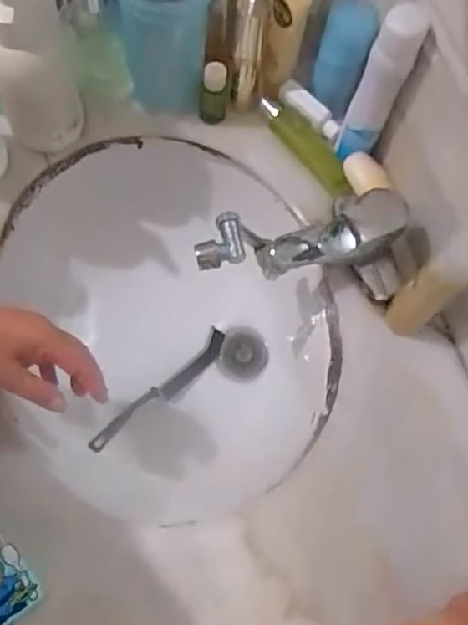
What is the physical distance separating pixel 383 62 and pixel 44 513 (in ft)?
1.616

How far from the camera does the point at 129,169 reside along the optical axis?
2.222 ft

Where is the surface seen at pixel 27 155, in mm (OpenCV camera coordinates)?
(-218, -163, 607)

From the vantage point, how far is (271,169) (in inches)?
24.82

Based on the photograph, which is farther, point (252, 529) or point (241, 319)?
point (241, 319)

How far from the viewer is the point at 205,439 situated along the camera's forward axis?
654mm

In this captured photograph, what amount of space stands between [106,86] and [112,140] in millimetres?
56

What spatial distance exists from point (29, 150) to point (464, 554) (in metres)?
0.575

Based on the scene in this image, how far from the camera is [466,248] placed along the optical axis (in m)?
0.429

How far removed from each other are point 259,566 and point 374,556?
10.5 centimetres

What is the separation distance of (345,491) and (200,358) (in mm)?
268

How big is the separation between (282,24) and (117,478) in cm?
47.9

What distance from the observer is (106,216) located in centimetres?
69.2

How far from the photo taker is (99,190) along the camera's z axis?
2.235 ft

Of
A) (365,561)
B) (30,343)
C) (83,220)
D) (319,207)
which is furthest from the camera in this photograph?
(83,220)

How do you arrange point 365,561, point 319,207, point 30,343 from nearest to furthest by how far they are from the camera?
point 30,343, point 365,561, point 319,207

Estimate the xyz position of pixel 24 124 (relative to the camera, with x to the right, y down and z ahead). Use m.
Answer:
(-0.208, -0.184, 0.574)

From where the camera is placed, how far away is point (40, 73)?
0.527 metres

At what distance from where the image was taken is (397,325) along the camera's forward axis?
1.855 ft

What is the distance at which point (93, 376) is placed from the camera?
18.97 inches

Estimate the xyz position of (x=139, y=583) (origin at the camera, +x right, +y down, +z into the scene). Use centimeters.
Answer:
(-8.1, 23.4, 46.7)

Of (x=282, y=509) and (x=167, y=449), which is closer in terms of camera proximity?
(x=282, y=509)

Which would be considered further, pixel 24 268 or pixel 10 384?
pixel 24 268
